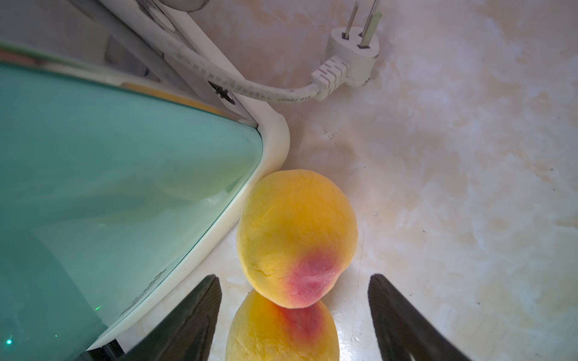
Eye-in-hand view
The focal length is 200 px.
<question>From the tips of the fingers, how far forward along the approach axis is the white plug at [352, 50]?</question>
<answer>Around 78 millimeters to go.</answer>
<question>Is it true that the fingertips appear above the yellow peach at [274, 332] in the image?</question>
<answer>Yes.</answer>
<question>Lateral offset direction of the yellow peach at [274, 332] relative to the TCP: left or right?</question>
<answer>Left, I think.</answer>
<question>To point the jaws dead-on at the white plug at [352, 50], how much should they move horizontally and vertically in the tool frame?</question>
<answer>Move 37 millimeters to the right and 95 millimeters up.</answer>
